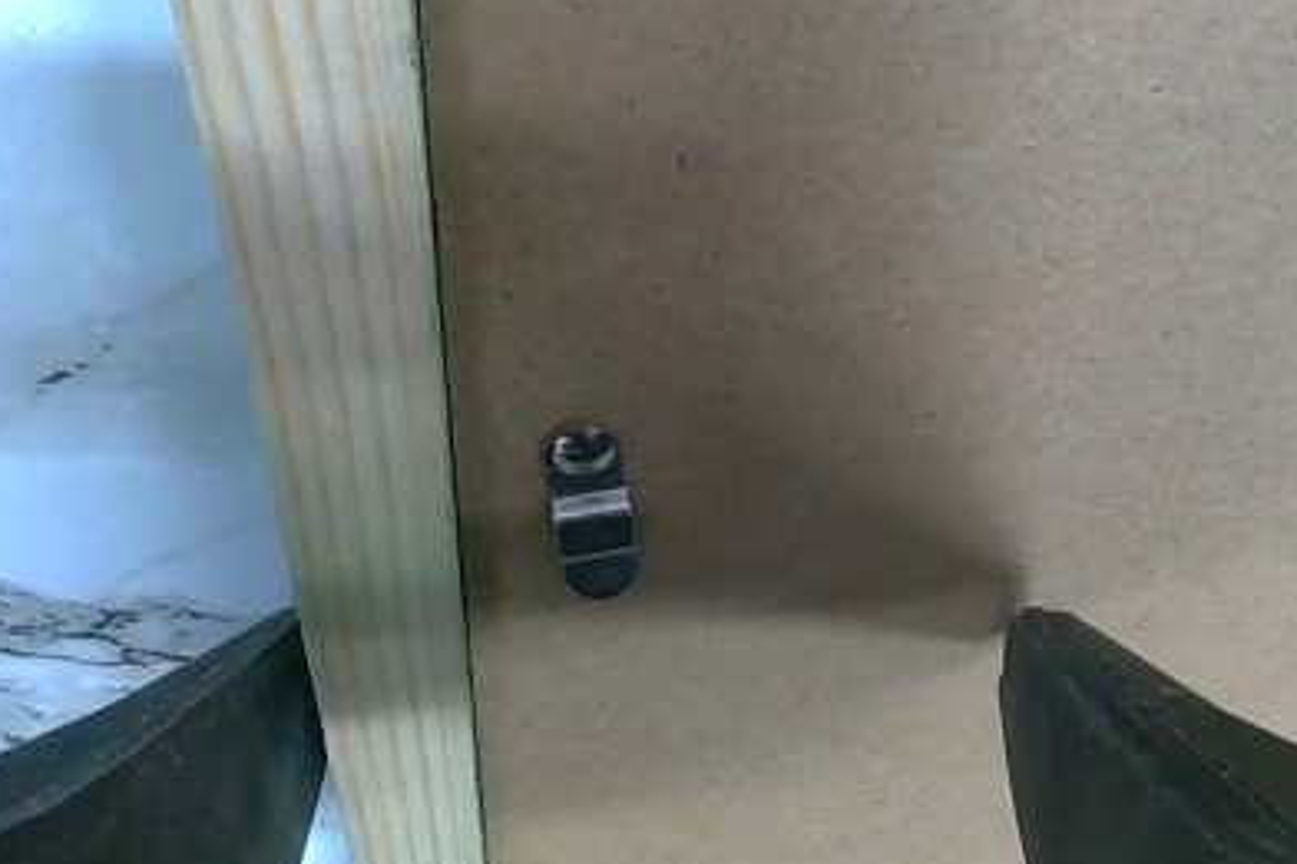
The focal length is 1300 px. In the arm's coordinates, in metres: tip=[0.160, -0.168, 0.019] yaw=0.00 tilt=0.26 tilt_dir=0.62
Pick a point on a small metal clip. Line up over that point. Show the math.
Small metal clip: at (580, 455)
Spot straight below the gripper: (677, 642)
Gap right in the image ≈ -0.009 m
Gap up in the image ≈ 0.029 m
Image right, in the arm's axes = (cos(yaw), sin(yaw)) = (cos(0.00), sin(0.00)) = (1.000, 0.000)
Image up, in the arm's axes = (-sin(yaw), cos(yaw)) = (0.000, 1.000)
Move = gap right × image right + gap up × image up = -0.009 × (1.000, 0.000) + 0.029 × (0.000, 1.000) = (-0.009, 0.029) m
New position = tip + move = (0.160, -0.168) + (-0.009, 0.029) = (0.151, -0.139) m
Length of the move = √((-0.009)² + 0.029²) = 0.030 m
Lined up before the move (within 0.02 m)? 0.030 ≥ 0.02, so no
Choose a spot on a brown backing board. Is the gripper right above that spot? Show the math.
Brown backing board: at (1146, 150)
Spot straight below the gripper: (677, 642)
Gap right in the image ≈ 0.045 m
Gap up in the image ≈ 0.056 m
Image right, in the arm's axes = (cos(yaw), sin(yaw)) = (cos(0.00), sin(0.00)) = (1.000, 0.000)
Image up, in the arm's axes = (-sin(yaw), cos(yaw)) = (0.000, 1.000)
Move = gap right × image right + gap up × image up = 0.045 × (1.000, 0.000) + 0.056 × (0.000, 1.000) = (0.045, 0.056) m
New position = tip + move = (0.160, -0.168) + (0.045, 0.056) = (0.205, -0.112) m
Length of the move = √(0.045² + 0.056²) = 0.072 m
Lined up (within 0.02 m)? 0.072 ≥ 0.02, so no
